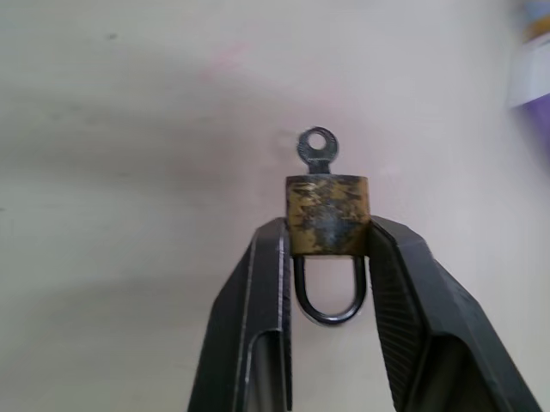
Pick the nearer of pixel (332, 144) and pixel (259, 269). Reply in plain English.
The nearer one is pixel (259, 269).
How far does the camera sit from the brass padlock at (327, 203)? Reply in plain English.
I'd say 9.4 centimeters.
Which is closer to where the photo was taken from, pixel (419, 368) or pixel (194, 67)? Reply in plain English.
It looks like pixel (419, 368) is nearer.
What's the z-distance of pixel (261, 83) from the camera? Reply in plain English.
13.3 centimeters.
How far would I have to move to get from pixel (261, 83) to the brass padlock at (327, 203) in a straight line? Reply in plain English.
They're about 6.4 centimeters apart.
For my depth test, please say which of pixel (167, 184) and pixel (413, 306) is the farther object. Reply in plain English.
Pixel (167, 184).
